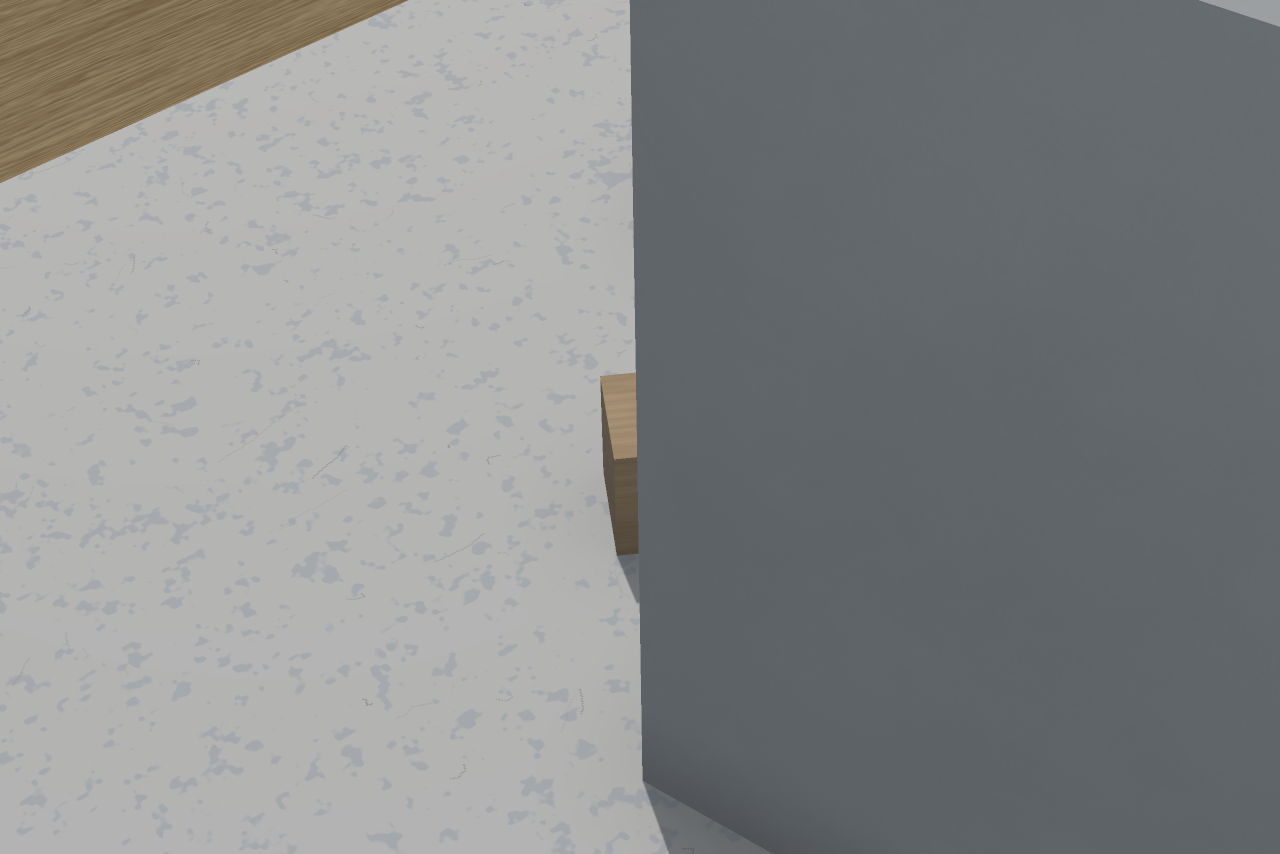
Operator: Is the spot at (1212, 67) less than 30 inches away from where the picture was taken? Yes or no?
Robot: Yes.
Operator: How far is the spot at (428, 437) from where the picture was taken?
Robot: Roughly 28.0 inches.
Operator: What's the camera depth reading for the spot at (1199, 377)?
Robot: Roughly 15.3 inches.
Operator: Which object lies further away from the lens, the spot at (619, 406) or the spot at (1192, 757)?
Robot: The spot at (619, 406).
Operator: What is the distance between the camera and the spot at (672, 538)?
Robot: Roughly 20.5 inches.
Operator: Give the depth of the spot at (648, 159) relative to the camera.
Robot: Roughly 17.3 inches.
